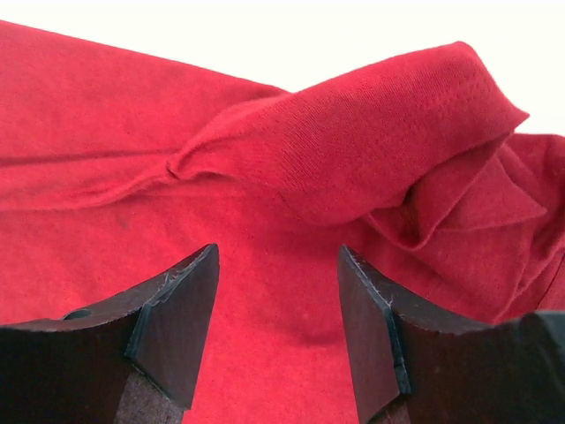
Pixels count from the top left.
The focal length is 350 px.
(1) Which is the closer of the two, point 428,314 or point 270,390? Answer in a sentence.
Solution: Of point 270,390 and point 428,314, the one nearer the lens is point 428,314.
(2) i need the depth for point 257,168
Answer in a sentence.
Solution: Relative to the camera, point 257,168 sits at a depth of 14.5cm.
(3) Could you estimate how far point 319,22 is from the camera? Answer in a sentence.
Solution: Seen from the camera, point 319,22 lies at a depth of 18.0cm.
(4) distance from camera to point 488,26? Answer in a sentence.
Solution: The image puts point 488,26 at a depth of 18.4cm.
